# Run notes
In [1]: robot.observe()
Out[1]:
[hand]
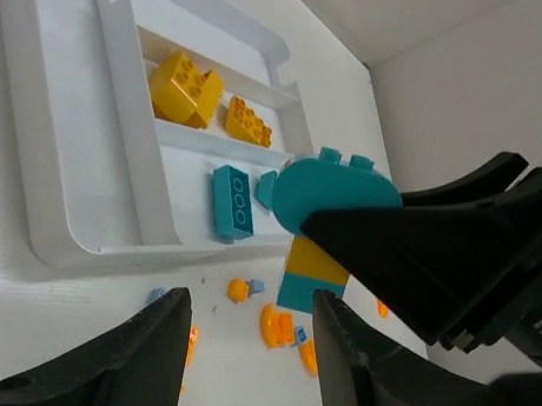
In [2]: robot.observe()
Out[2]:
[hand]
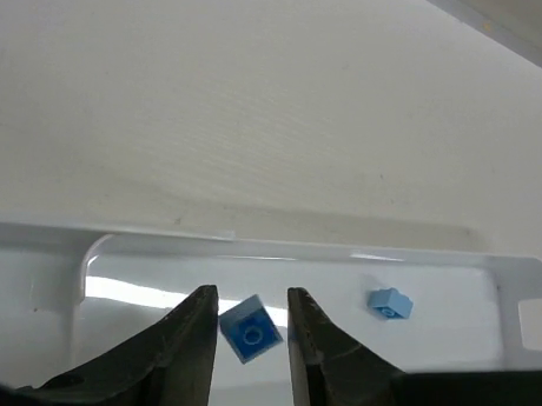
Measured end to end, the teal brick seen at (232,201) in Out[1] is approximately 0.070 m.
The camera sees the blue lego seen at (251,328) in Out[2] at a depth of 0.151 m.
